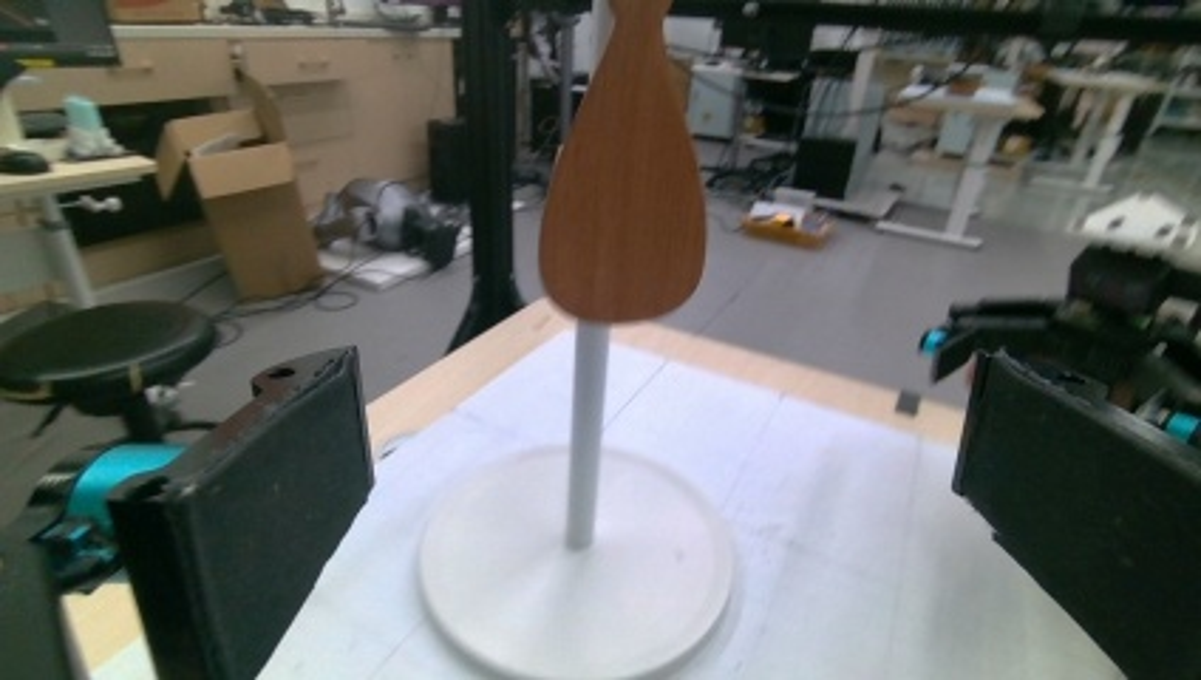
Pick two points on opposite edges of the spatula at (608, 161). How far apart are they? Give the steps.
Actual size: about 5.9 cm
Endpoints: (559, 161), (695, 161)
Apparent size = 695 - 559 = 136 px
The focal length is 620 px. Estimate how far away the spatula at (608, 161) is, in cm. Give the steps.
Depth = focal length * actual size / apparent size = 620 * 5.9 / 136 = 26.9 cm
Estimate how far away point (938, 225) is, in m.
3.402
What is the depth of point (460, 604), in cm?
36.6
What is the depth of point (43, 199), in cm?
146.0
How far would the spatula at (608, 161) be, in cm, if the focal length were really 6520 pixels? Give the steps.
Depth = focal length * actual size / apparent size = 6520 * 5.9 / 136 = 282.9 cm
